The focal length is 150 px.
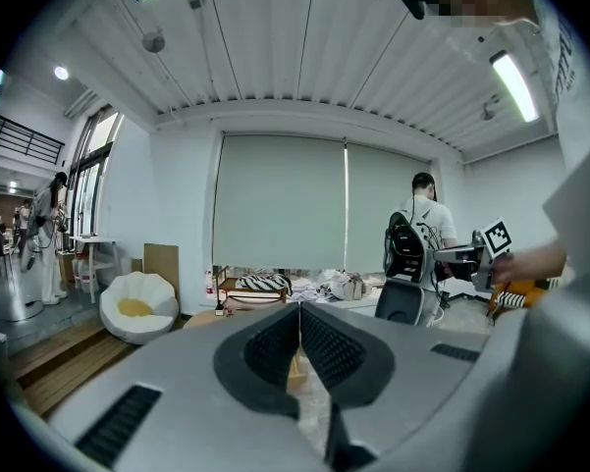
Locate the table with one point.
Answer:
(207, 319)

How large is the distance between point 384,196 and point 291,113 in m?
1.697

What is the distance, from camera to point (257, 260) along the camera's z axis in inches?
72.00

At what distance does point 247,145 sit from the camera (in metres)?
1.753

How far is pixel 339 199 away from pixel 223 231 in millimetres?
1552

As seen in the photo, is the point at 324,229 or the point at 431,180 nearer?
the point at 431,180

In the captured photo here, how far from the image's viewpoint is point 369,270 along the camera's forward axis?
1.934 meters

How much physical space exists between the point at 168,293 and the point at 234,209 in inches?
51.83

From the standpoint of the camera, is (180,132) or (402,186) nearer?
(180,132)

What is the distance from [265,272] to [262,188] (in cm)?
107.0

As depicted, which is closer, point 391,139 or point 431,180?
point 431,180

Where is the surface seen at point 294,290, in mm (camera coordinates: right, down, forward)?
(-15, 712, 1856)

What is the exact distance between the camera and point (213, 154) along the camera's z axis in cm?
160.3

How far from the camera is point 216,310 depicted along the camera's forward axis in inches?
46.07

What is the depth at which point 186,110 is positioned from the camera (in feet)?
4.473

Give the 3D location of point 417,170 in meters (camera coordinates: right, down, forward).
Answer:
(2.091, -1.113, 1.943)

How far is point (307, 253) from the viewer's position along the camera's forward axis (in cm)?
186.5

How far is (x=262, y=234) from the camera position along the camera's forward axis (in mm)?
1820
